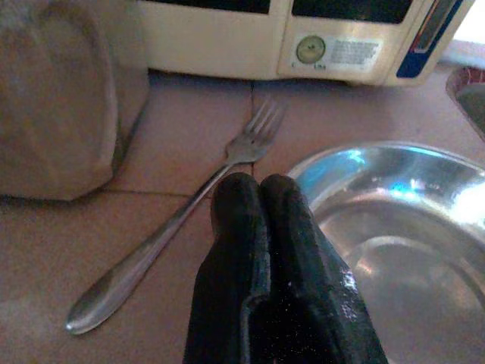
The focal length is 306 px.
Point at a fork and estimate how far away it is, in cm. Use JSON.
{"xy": [175, 228], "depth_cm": 15.7}
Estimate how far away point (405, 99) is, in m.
0.262
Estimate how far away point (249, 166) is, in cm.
18.9
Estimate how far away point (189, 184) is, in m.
0.176
